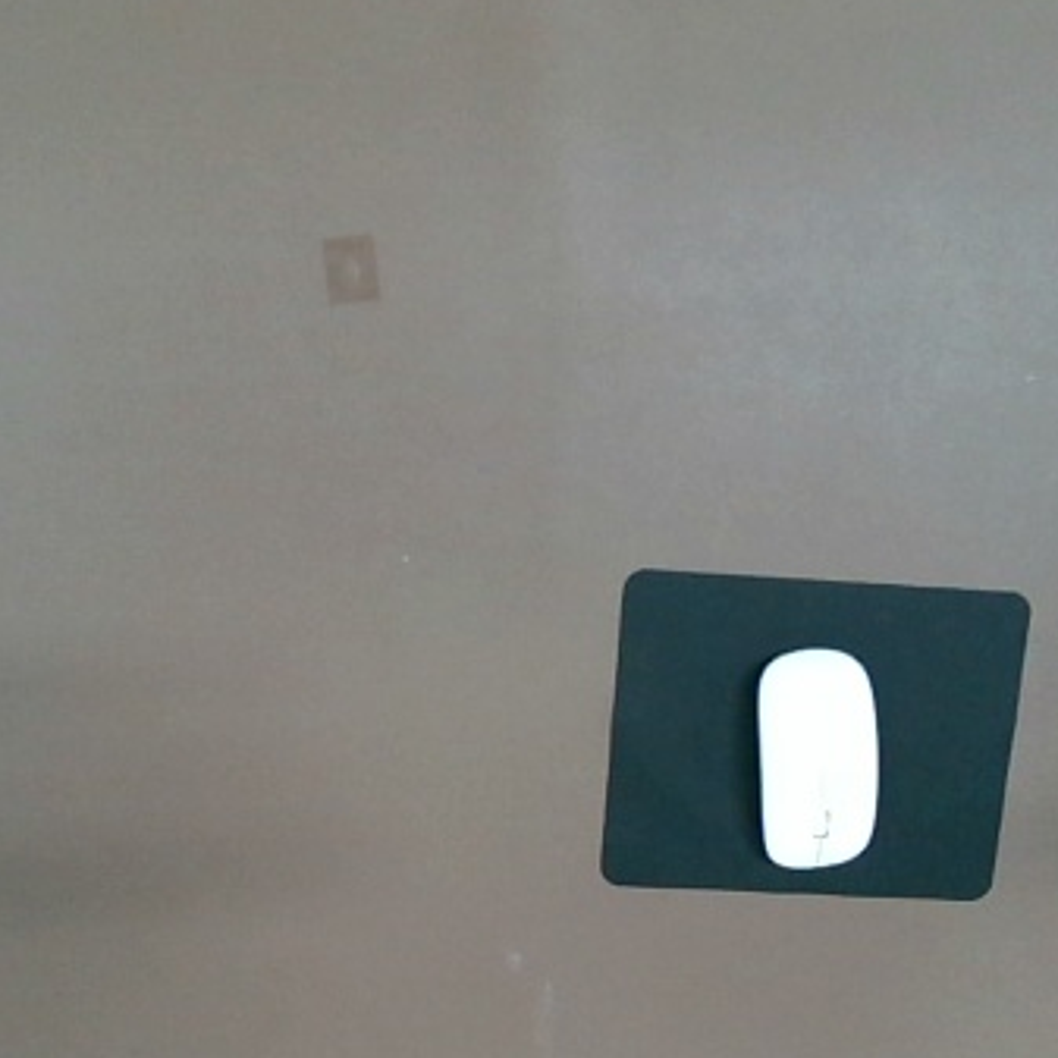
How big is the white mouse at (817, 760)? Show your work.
Real size ≈ 10.9 cm
Opposite edges: (817, 651), (817, 868)
Apparent size = 868 - 651 = 217 px
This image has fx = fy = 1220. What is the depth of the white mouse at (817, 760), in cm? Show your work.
Distance from the camera = focal length × real size / apparent size = 1220 × 10.9 / 217 = 61.3 cm
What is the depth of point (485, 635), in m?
0.60
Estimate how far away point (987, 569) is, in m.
0.60
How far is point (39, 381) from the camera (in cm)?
56.6
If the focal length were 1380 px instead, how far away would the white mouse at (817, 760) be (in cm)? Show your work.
Distance from the camera = focal length × real size / apparent size = 1380 × 10.9 / 217 = 69.3 cm
